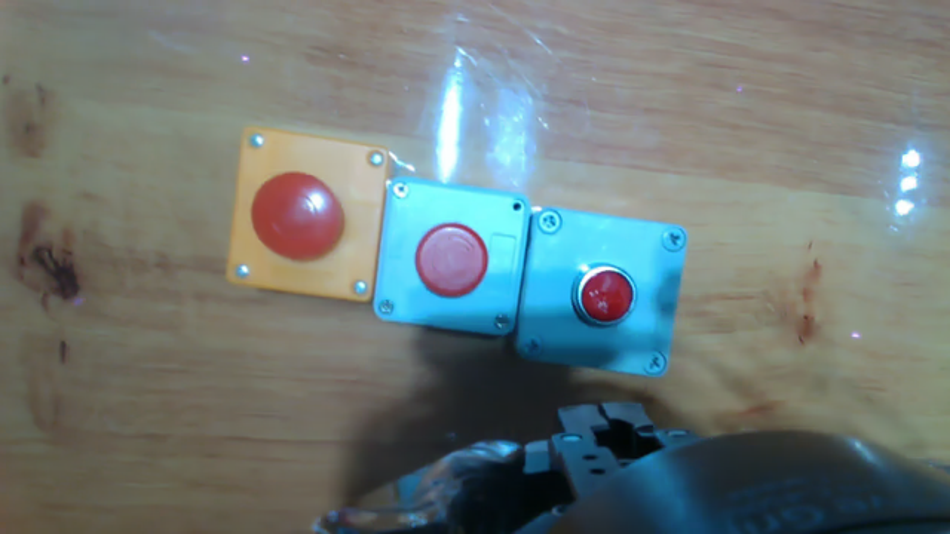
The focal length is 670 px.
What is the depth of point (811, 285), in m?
0.412
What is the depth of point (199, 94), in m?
0.389
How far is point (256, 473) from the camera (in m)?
0.409
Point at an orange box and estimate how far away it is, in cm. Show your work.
Pixel: (345, 163)
Edge pixels: (297, 293), (317, 137)
Size in the image = √((317 - 297)² + (293 - 137)²) = 157 px
Actual size ≈ 7.8 cm
Distance from the camera = focal length × actual size / size in the image = 670 × 7.8 / 157 = 33.3 cm
